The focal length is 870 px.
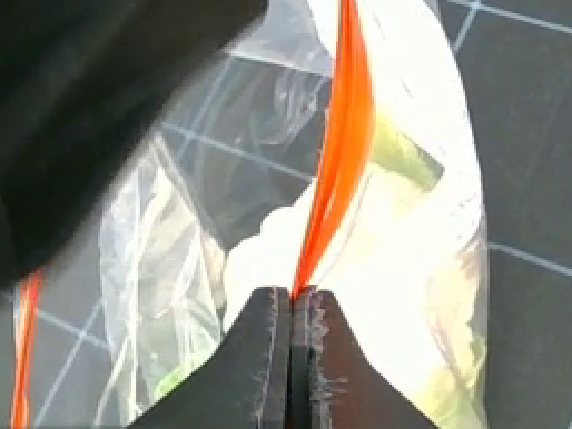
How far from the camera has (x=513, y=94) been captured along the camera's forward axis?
0.39 m

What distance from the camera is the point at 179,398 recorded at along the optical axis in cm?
9.5

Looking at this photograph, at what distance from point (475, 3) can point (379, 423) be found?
1.151 feet

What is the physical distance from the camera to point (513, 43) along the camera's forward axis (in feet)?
1.30

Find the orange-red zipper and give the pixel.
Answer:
(350, 103)

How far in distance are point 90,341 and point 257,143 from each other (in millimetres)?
120

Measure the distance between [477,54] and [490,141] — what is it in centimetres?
4.4

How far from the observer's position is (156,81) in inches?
5.20

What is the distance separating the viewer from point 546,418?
0.34 metres

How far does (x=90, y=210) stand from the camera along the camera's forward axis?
0.13 meters

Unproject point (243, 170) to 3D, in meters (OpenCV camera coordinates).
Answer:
(-0.020, -0.021, 0.413)

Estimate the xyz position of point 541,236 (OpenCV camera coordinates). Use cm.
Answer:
(10.7, 0.9, 36.2)

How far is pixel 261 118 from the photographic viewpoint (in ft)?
1.38

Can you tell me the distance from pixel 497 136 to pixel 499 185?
0.02 metres

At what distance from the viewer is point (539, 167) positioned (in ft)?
1.22
